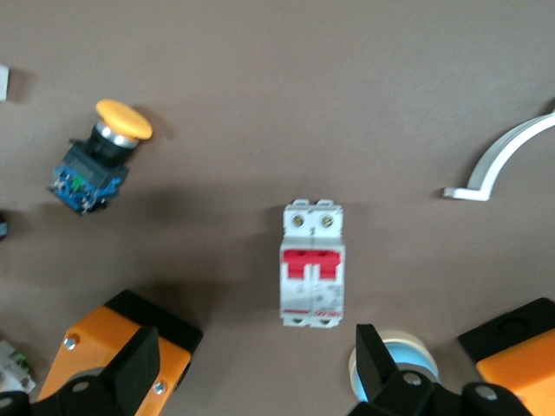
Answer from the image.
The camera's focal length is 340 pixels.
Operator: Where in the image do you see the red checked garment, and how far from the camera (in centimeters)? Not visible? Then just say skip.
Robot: skip
Operator: Relative to the TCP, is the circuit breaker near x=312, y=264 off to the right? Not visible? Then just say skip.
Robot: yes
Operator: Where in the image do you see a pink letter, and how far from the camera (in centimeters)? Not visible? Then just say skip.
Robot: skip
